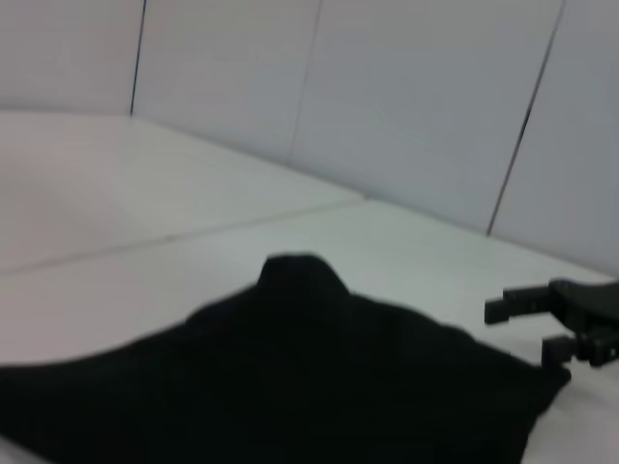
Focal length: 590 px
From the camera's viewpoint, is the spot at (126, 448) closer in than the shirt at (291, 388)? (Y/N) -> Y.
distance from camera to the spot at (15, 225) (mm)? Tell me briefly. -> The spot at (15, 225) has a depth from the camera of 517mm.
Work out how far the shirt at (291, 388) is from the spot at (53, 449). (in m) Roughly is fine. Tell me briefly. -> Straight-line distance, the shirt at (291, 388) to the spot at (53, 449): 0.13m.
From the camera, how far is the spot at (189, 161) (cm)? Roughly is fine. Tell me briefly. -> The spot at (189, 161) appears at a camera distance of 89cm.
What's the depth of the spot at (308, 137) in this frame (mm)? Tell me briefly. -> The camera is separated from the spot at (308, 137) by 981mm.
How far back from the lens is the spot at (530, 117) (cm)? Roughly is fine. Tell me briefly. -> From the viewpoint of this photo, the spot at (530, 117) is 80cm away.
